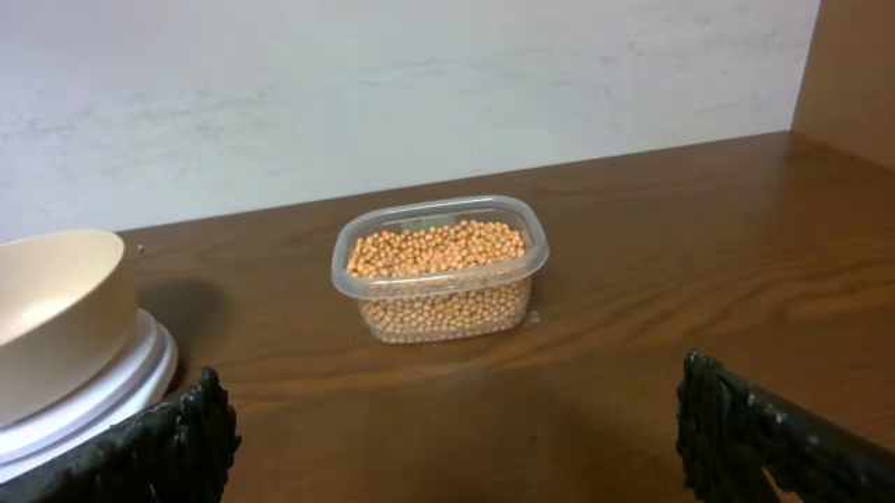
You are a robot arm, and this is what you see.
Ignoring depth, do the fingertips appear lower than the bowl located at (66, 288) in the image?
Yes
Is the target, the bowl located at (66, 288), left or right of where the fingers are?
Left
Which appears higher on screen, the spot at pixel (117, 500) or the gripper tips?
The gripper tips
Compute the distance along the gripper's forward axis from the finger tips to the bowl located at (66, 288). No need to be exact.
Approx. 25 centimeters
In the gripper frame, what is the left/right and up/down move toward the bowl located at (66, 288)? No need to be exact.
Left 31 centimeters; down 11 centimeters
